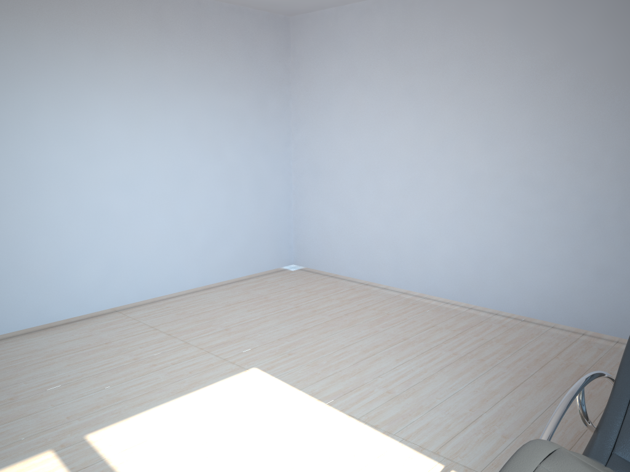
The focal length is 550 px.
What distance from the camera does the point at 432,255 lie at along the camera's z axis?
5335 millimetres

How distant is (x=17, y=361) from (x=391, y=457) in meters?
2.82

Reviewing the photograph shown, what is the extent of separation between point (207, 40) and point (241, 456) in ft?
13.5

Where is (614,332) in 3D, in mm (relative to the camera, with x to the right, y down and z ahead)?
(2358, 757, 4289)

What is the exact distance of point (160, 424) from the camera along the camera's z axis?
3.08 metres

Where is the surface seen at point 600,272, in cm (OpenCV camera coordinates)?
(225, 29, 430)

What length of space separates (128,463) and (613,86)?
13.4 ft

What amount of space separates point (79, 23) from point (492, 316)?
435 centimetres

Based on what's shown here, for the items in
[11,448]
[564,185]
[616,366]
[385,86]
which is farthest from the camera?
[385,86]

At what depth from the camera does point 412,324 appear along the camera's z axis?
4.71 metres

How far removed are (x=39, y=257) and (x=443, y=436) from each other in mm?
3488

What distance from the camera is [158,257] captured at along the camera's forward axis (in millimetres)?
5340

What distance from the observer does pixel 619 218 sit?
4157mm

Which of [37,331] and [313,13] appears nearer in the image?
[37,331]

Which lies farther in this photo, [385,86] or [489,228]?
[385,86]

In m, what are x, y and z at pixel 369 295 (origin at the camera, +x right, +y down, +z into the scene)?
(0.56, 0.61, 5.56)

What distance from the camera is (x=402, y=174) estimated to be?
5451mm

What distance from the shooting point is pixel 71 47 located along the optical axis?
14.8 feet

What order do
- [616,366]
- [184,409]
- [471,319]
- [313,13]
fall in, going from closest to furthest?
[184,409], [616,366], [471,319], [313,13]

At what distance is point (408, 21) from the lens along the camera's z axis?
5174 mm

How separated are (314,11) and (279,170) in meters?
1.78

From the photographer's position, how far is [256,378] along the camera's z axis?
3672 millimetres

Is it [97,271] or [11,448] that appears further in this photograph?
[97,271]
